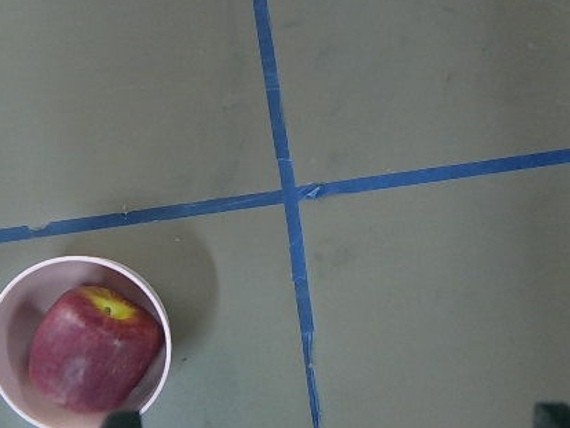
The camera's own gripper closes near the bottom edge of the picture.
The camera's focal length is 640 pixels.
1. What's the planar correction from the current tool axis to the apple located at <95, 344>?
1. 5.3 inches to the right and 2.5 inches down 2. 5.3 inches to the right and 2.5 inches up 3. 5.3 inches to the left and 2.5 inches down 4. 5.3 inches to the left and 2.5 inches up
3
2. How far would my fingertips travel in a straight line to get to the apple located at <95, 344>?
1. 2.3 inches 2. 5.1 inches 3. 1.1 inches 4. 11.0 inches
4
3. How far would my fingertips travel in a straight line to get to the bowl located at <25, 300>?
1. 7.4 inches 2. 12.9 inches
2
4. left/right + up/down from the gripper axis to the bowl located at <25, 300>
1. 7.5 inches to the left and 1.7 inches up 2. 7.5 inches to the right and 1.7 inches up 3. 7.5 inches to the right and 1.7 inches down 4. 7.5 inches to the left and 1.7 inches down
4
